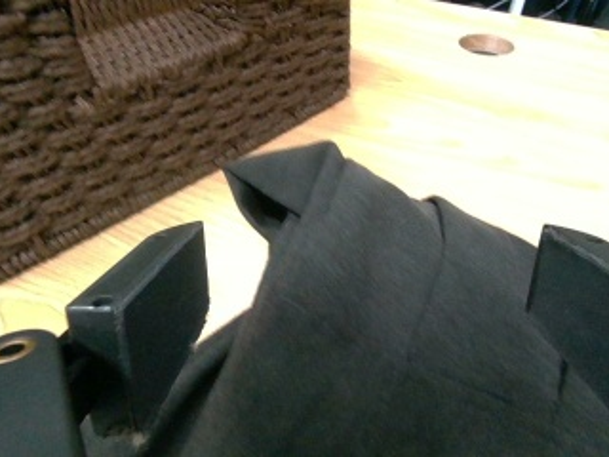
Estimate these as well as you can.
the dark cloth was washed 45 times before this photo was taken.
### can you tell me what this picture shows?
a robot gripper is over some dark fabric on a light wooden table, with a brown woven basket behind it.

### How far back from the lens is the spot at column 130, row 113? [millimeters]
203 millimeters

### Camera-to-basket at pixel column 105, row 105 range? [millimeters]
193 millimeters

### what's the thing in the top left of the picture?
a brown woven basket

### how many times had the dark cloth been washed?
it had been washed 45 times.

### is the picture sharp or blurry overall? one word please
blurry

